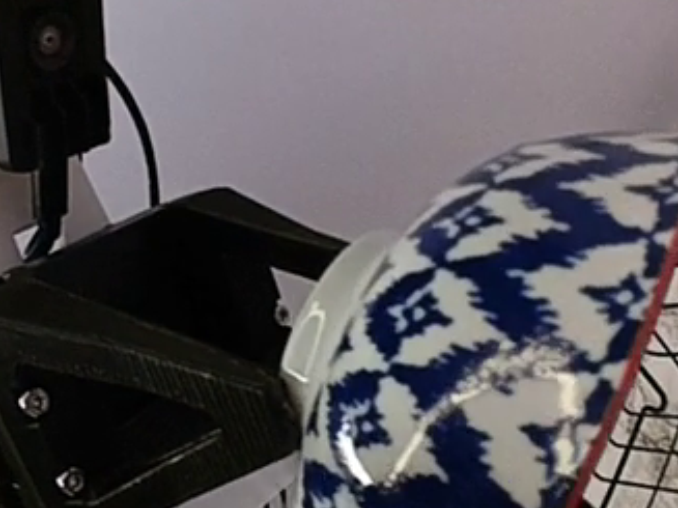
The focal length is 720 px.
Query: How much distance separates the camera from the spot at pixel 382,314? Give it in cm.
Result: 9.6
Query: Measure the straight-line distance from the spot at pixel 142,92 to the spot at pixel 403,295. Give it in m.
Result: 0.595
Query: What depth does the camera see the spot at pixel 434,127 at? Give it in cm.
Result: 69.6
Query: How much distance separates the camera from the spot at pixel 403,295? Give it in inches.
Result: 3.7
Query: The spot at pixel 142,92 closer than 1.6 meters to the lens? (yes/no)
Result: Yes.
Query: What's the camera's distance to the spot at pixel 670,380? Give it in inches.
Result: 19.9
